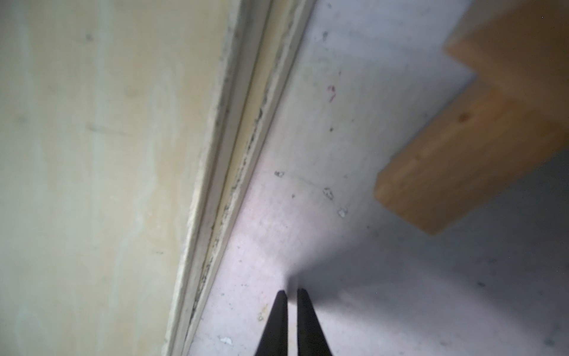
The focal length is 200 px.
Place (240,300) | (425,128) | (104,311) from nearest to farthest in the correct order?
(425,128), (240,300), (104,311)

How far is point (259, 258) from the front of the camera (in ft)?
0.313

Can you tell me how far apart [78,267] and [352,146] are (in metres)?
0.164

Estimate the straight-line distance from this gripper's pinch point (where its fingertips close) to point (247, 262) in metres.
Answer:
0.025

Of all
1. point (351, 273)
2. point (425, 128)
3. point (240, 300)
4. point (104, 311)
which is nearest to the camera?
point (425, 128)

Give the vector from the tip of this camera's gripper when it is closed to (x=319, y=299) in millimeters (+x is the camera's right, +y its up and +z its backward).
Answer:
(15, 0, 2)

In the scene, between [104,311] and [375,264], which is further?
[104,311]

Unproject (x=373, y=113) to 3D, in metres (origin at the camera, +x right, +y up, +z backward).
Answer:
(0.029, 0.022, -0.066)

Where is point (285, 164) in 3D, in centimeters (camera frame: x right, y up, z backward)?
(0.0, 0.7, -7.9)

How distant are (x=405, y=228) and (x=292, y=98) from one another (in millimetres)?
60

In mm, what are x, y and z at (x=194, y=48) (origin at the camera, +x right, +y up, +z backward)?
(-29, 39, -63)

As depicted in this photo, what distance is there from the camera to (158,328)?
0.123m

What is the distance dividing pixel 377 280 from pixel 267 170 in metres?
0.062

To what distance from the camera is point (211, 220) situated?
0.085 meters

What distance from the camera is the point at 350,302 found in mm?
89

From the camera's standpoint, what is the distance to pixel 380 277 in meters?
0.082

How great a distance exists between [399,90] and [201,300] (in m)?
0.129

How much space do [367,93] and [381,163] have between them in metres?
0.023

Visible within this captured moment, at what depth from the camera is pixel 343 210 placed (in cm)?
7.8

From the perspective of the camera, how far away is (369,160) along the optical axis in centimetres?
7.1

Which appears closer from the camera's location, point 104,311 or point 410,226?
point 410,226

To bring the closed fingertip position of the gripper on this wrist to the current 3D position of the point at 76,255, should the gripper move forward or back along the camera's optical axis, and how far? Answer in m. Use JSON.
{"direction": "forward", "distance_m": 0.019}

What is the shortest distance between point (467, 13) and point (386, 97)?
0.024 meters

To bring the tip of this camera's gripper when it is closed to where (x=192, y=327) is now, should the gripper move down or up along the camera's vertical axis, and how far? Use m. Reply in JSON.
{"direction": "down", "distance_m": 0.030}

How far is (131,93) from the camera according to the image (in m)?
0.070

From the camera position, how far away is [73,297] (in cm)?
13.2

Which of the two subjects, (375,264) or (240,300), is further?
(240,300)
